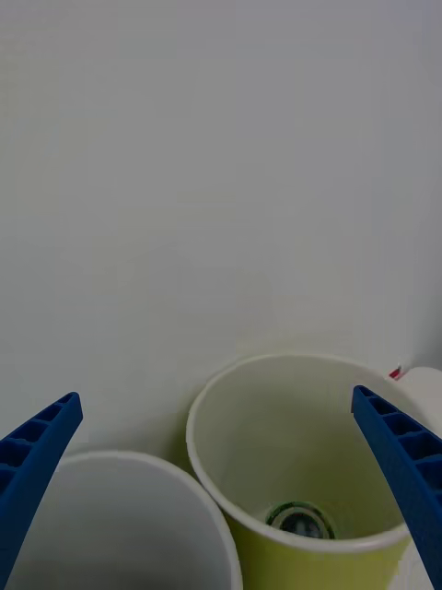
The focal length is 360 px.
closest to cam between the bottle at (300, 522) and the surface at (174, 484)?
surface at (174, 484)
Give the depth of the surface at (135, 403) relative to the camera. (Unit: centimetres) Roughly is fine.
32
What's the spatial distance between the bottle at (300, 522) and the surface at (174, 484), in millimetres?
195
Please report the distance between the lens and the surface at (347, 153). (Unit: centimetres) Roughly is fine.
40
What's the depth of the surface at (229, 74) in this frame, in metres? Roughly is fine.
0.28
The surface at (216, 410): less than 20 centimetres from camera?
Nope
